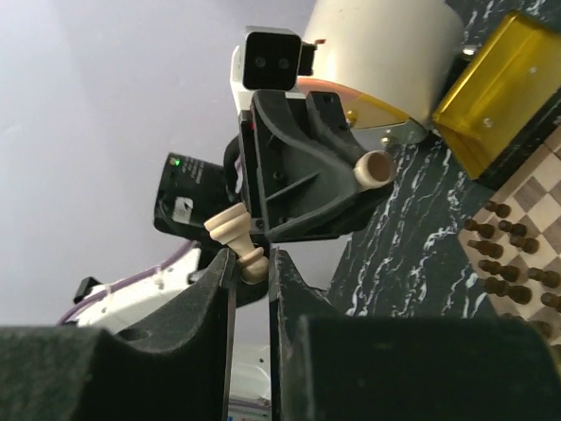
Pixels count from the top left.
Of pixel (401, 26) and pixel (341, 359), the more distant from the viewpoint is pixel (401, 26).
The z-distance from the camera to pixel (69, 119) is 29.5 in.
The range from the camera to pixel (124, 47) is 29.1 in.
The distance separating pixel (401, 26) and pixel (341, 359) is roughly 24.0 in.
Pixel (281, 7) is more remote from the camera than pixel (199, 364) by 27.9 in.
